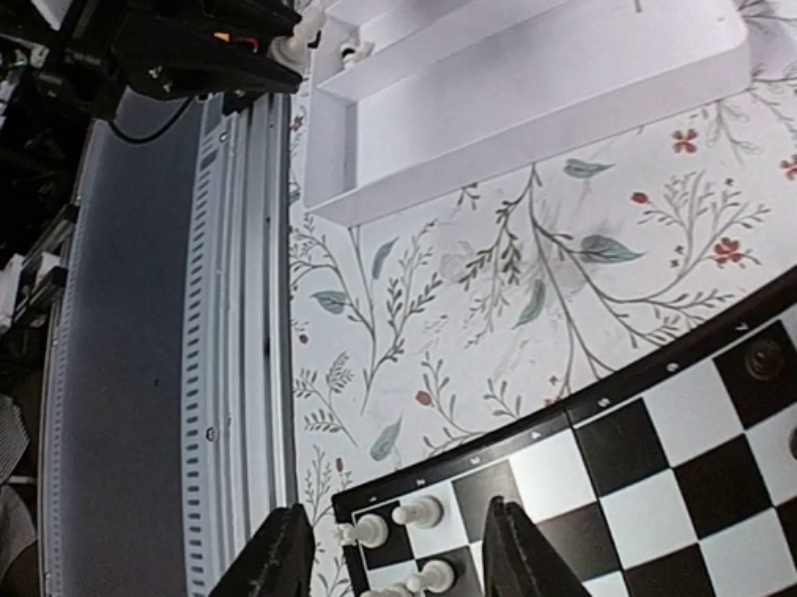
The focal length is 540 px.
1. What's the vertical misalignment between the gripper heading and the white tray located at column 547, row 16, seen in the wrist cam?
(A) down by 0.091 metres (B) up by 0.091 metres
(B) up by 0.091 metres
2. How far off is the board located at column 665, row 478 from the hand's fingertips?
(A) 0.289 metres (B) 0.608 metres (C) 0.137 metres
(C) 0.137 metres
3. Which way is the white tray located at column 547, row 16 from the fingertips, left or right, and how far?
(A) left by 0.097 metres (B) right by 0.097 metres
(B) right by 0.097 metres
4. With 0.13 metres more along my pointing direction, would I still be short of the white tray located at column 547, row 16?
(A) Yes (B) No
(A) Yes
